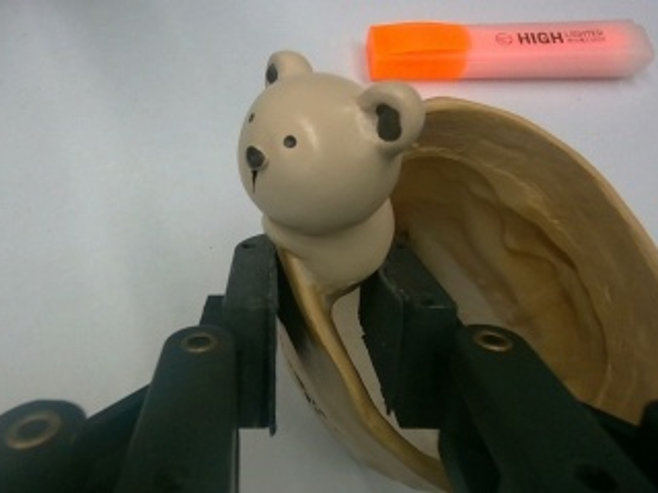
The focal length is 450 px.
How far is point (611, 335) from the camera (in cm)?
7.2
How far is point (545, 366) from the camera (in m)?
0.063
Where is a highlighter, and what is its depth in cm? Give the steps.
Location: (416, 50)
Opposite edges: (367, 51), (650, 49)
Apparent size = sqrt((650 - 367)**2 + (51 - 49)**2) = 283 px
Real size ~ 11.9 cm
Depth = focal length * real size / apparent size = 450 * 11.9 / 283 = 18.9 cm
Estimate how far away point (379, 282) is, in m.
0.086
